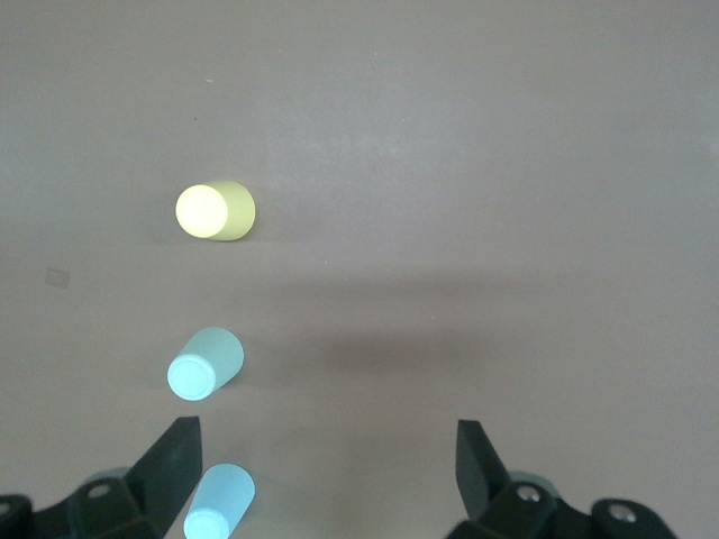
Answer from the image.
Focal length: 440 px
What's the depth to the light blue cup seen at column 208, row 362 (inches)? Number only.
19.6

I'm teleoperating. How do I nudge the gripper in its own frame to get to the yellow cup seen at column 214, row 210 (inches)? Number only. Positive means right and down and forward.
-5.7, -3.5, 12.4

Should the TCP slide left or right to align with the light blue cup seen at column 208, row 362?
left

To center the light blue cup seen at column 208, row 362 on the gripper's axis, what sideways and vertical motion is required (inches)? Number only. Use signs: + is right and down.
-6.4, 3.3

